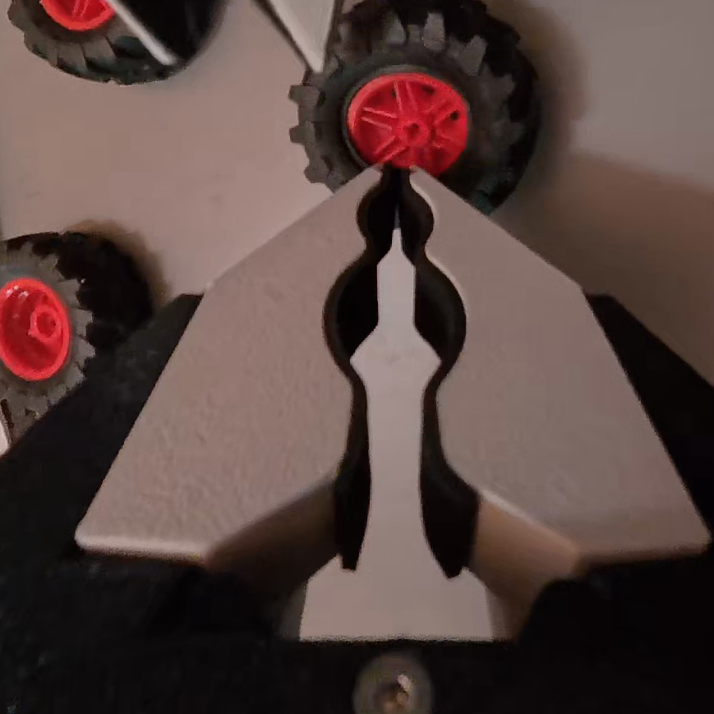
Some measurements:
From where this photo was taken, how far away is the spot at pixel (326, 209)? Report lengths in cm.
It's about 11.6 cm away.
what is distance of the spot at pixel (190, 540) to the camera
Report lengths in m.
Approximately 0.070 m.
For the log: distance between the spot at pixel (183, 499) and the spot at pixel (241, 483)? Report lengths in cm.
Around 0.6 cm.
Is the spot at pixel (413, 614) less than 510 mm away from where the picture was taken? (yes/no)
yes
